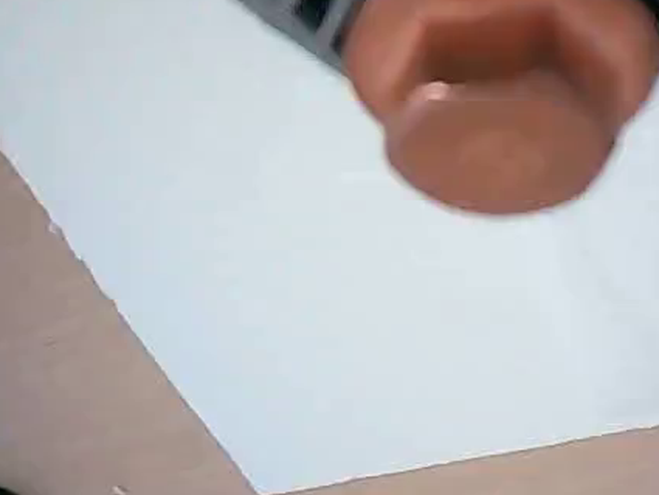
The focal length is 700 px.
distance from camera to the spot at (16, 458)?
The depth at the spot at (16, 458) is 19.8cm.
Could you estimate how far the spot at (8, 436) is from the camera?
From the lens, the spot at (8, 436) is about 19.6cm away.
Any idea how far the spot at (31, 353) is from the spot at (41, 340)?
As the crow flies, the spot at (31, 353) to the spot at (41, 340) is 0.5cm.
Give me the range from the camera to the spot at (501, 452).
The spot at (501, 452) is at a depth of 19.7cm.
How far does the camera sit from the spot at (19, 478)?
The depth of the spot at (19, 478) is 19.9cm.
